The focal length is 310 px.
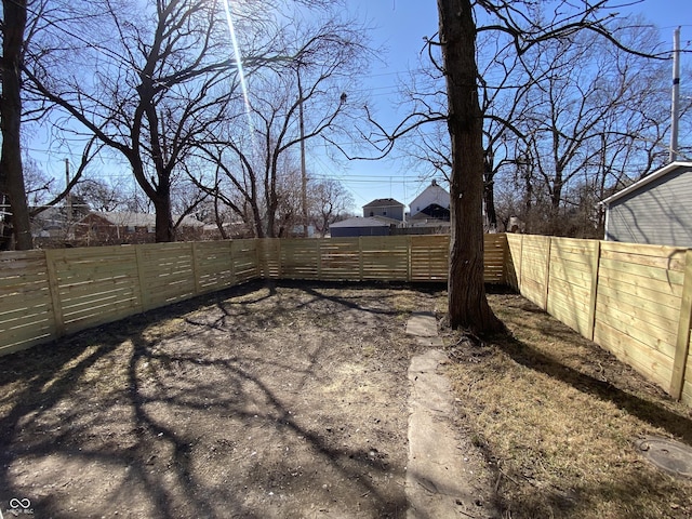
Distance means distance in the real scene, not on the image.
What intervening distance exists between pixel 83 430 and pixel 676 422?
15.3 ft

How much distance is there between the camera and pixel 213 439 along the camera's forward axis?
2387mm

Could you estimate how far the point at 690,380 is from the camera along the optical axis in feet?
8.23

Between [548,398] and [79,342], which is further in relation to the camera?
[79,342]

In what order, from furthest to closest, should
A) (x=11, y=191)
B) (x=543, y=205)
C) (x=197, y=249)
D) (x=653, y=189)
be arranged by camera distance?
(x=543, y=205)
(x=653, y=189)
(x=197, y=249)
(x=11, y=191)

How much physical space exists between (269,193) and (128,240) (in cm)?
1006

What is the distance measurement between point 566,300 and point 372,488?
4464 millimetres

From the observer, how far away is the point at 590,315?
4.11 metres

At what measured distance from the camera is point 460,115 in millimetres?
4215

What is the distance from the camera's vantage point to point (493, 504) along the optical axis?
1.75m

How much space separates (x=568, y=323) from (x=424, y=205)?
46651 millimetres

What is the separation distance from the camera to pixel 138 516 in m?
1.72

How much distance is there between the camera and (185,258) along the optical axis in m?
7.55

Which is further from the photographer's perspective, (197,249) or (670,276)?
(197,249)

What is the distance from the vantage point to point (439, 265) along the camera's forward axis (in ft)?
29.1

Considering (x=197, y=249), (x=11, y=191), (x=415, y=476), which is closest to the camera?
(x=415, y=476)

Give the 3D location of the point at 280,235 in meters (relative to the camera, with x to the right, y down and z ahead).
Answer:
(-3.00, -1.12, 14.30)

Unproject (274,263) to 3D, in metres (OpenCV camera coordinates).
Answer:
(-2.42, 0.13, 10.51)

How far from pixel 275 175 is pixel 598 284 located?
1023 centimetres

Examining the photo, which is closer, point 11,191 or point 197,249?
point 11,191

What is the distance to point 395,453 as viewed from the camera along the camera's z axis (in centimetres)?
219

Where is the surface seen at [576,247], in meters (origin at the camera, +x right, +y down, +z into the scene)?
(3.28, -0.18, 4.43)

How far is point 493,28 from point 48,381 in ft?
22.4
